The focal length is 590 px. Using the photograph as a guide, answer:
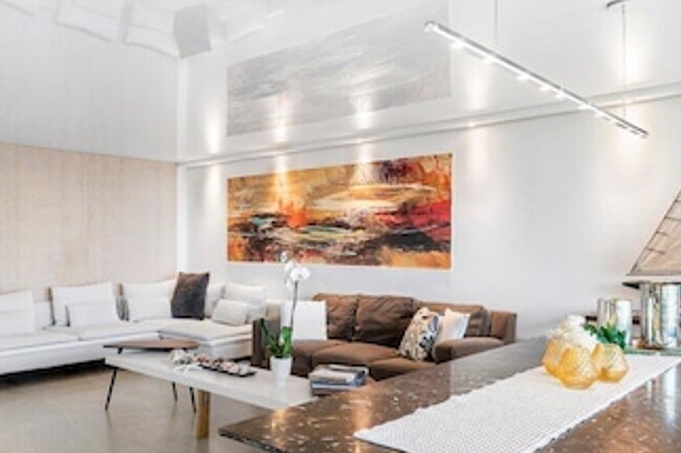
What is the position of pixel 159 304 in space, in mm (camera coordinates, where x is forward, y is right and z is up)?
(6860, -2166, -942)

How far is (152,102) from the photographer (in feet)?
21.7

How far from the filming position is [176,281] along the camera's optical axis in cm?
712

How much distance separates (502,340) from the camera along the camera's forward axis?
14.9 feet

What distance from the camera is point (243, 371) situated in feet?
12.7

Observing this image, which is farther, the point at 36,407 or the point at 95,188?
the point at 95,188

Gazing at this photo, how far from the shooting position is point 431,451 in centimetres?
142

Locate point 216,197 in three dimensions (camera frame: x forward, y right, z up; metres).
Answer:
(7.25, -1.56, 0.35)

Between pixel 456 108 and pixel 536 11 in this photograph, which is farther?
pixel 456 108

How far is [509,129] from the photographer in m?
4.88

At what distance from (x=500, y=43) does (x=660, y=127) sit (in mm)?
1253

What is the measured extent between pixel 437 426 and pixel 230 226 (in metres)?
5.68

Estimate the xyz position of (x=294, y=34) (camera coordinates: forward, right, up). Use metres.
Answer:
(5.49, -0.44, 1.76)

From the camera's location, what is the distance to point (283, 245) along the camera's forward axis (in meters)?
6.46

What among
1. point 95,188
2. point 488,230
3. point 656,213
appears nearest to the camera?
point 656,213

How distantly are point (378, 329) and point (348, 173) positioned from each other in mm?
1605

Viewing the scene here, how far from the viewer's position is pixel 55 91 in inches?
229

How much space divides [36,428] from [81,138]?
11.6ft

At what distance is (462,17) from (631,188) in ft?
5.68

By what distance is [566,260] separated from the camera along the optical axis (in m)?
4.52

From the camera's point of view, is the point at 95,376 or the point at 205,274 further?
the point at 205,274

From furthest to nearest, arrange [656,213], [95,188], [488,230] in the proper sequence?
[95,188] → [488,230] → [656,213]

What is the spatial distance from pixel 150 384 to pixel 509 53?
4201 mm
